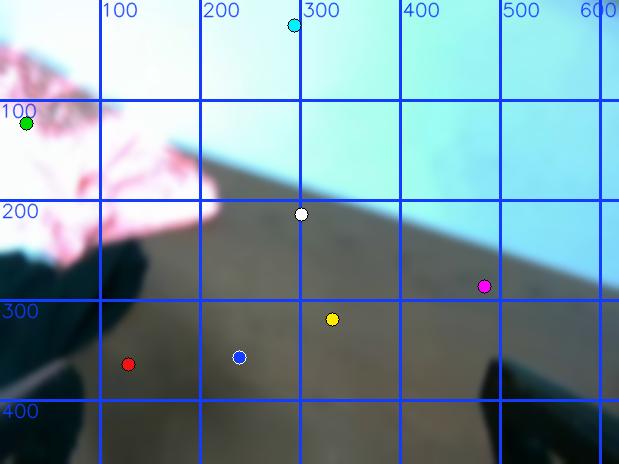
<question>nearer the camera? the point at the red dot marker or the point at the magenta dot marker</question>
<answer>point at the red dot marker</answer>
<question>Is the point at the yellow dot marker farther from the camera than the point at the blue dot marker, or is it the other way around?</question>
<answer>point at the yellow dot marker</answer>
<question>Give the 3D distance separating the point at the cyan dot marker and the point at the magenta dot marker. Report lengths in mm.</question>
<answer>467</answer>
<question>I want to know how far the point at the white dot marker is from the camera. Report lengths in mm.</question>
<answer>620</answer>
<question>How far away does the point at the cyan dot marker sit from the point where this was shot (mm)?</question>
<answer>512</answer>
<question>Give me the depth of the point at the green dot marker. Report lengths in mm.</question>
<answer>473</answer>
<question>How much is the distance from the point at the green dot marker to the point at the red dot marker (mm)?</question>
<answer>324</answer>
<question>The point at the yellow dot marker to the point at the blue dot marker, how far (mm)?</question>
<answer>131</answer>
